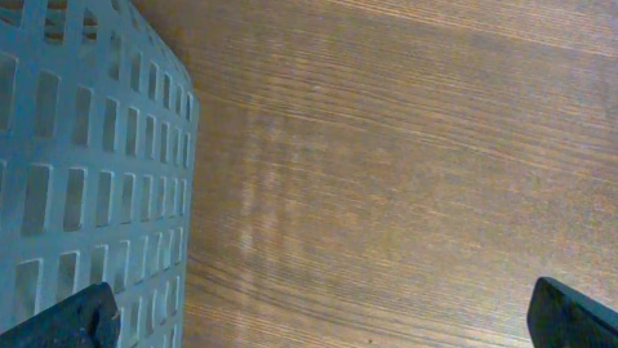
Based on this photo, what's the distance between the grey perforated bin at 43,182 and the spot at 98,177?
approx 4.2 cm
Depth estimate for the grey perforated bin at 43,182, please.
Its depth is about 16.4 cm.
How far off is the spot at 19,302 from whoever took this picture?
Around 15.4 cm.
